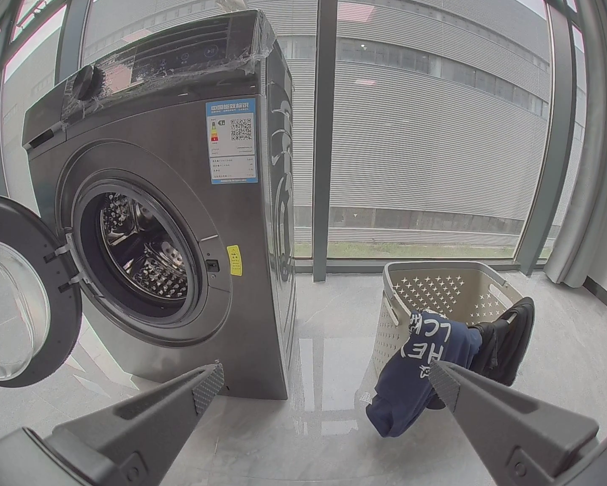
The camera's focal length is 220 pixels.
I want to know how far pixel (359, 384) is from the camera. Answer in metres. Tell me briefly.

Pixel (359, 384) has a depth from the camera of 0.594 m.

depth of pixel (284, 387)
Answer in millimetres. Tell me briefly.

The depth of pixel (284, 387) is 509 mm.

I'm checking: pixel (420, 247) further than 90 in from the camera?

nope

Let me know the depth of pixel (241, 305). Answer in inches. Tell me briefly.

The camera sees pixel (241, 305) at a depth of 15.2 in.

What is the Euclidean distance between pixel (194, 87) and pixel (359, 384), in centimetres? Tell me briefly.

The Euclidean distance from pixel (194, 87) to pixel (359, 384) measures 80.1 cm.

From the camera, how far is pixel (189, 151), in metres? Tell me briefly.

From where the picture was taken, pixel (189, 151) is about 0.276 m away.

